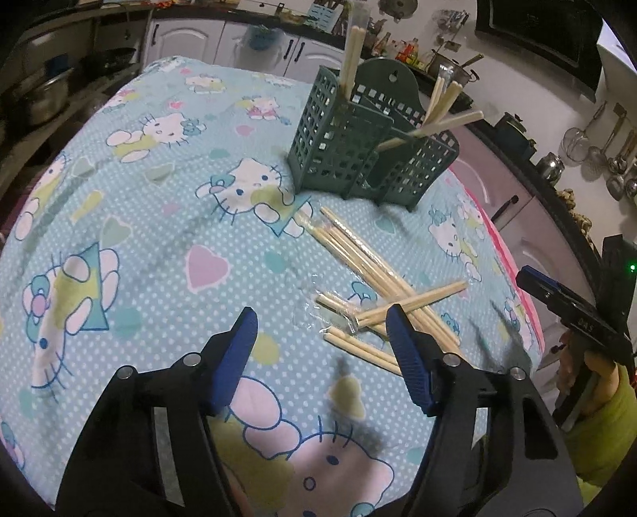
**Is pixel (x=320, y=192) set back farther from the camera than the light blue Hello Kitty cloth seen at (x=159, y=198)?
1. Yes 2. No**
1. Yes

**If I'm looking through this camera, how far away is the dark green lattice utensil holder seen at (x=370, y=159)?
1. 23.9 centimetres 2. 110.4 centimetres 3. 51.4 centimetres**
1. 23.9 centimetres

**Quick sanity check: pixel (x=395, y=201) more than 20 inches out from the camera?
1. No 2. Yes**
1. No

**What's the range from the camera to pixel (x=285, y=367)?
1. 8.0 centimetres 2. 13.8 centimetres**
2. 13.8 centimetres

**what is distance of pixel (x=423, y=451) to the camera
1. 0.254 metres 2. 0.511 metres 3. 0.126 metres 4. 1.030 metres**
3. 0.126 metres

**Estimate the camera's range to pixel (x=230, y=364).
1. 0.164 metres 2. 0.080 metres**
2. 0.080 metres

